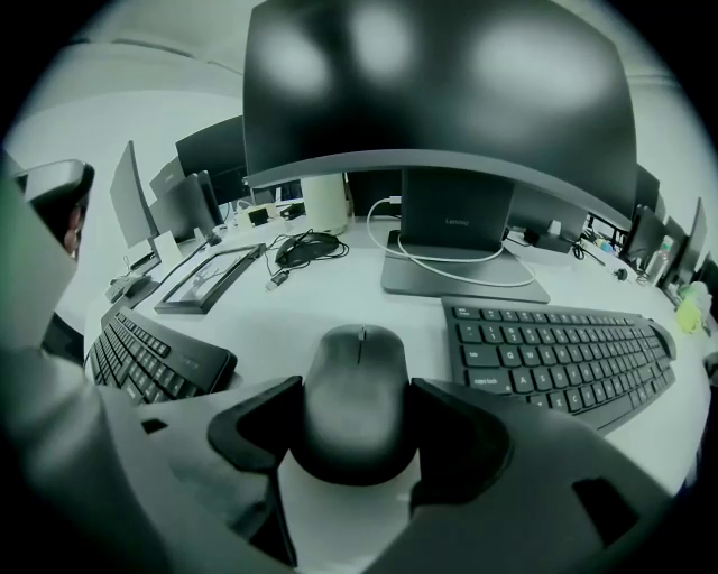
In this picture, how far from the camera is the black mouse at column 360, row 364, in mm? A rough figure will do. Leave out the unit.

83

